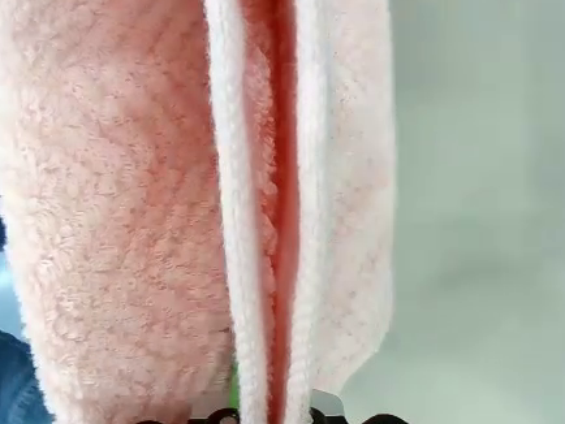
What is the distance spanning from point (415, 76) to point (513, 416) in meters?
0.44

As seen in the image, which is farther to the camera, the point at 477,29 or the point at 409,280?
the point at 409,280

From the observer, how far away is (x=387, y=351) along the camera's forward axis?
557 millimetres

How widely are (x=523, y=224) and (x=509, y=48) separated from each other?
0.19 m

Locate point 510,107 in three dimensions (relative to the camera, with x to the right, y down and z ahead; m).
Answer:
(0.234, -0.109, 0.441)

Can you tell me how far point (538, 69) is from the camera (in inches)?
16.56

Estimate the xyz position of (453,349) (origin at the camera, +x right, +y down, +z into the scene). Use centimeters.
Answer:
(20.7, 16.3, 52.8)

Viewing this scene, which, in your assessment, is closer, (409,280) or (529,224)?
(529,224)

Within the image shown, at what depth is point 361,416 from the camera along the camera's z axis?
59.3 cm

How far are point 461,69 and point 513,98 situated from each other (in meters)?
0.06

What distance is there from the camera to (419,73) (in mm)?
464

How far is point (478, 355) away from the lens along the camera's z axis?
518 mm

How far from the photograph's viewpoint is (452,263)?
1.652 feet

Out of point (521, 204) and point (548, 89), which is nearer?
point (548, 89)

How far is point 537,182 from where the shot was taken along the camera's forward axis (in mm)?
450

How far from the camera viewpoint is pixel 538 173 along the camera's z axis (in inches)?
17.60

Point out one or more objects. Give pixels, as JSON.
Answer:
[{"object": "towel", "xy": [116, 177]}]
